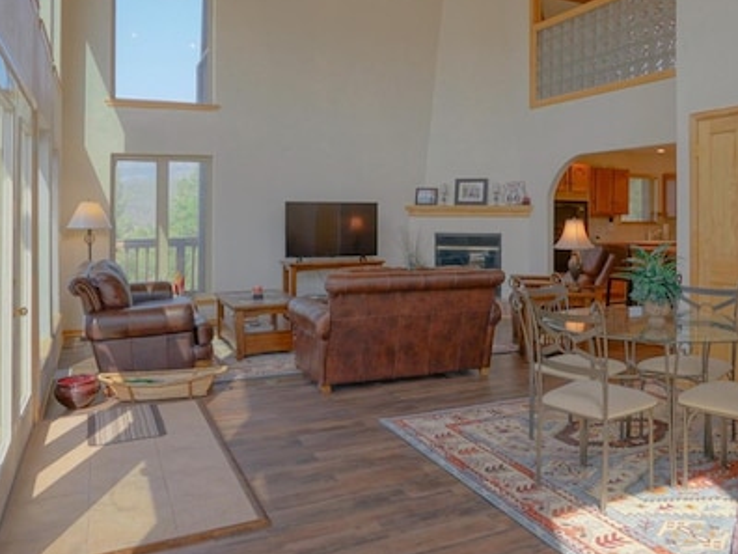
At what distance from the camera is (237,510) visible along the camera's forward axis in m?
3.08

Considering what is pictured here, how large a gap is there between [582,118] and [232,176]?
14.0 feet

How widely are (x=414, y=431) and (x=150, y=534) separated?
1686mm

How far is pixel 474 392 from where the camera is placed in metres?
5.00

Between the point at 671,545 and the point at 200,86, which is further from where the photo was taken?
the point at 200,86

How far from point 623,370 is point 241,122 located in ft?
20.2

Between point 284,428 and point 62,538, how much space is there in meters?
1.56

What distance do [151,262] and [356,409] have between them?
4548 mm

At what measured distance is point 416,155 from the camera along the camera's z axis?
939cm

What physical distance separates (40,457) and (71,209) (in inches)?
177

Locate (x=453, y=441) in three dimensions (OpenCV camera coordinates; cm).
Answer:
(50, 95, 391)

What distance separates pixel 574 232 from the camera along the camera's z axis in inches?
255

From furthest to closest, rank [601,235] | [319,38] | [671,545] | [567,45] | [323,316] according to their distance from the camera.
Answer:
[601,235]
[319,38]
[567,45]
[323,316]
[671,545]

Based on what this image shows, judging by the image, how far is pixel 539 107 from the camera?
7.83 metres

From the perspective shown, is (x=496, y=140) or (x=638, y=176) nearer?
(x=496, y=140)

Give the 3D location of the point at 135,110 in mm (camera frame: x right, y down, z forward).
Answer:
(-2713, -1945, 7922)

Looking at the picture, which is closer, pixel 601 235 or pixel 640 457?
pixel 640 457

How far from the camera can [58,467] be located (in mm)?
3684

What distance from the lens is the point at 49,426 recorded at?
173 inches

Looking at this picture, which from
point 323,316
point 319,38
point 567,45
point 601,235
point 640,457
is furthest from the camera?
point 601,235

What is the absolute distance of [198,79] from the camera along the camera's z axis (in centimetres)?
841

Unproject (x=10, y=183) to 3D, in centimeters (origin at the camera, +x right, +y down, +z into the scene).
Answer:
(-198, -52, 383)

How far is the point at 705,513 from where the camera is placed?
2.89 metres
